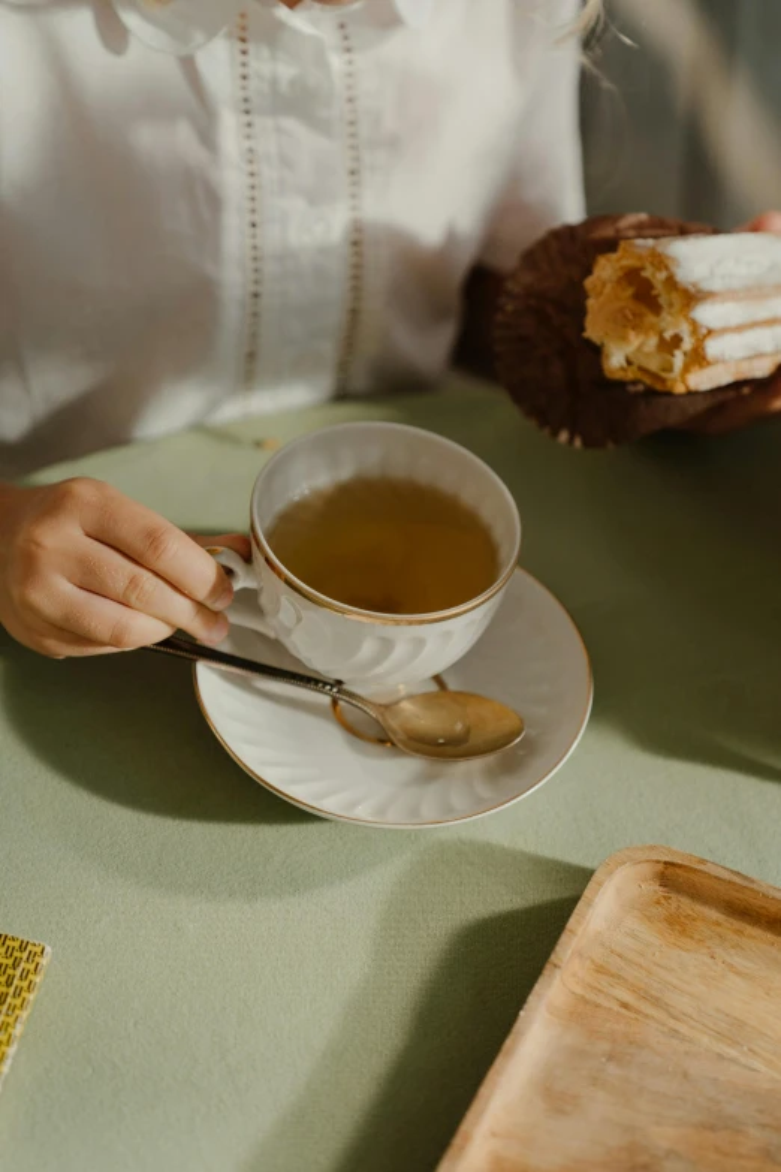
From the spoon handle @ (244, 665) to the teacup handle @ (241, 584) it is 2.9 centimeters.
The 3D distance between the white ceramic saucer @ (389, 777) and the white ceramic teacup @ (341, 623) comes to 6.0 centimeters.
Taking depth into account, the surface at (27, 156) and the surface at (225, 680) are 23.8 centimeters apart.
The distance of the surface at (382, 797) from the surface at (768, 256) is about 26.0 centimeters.
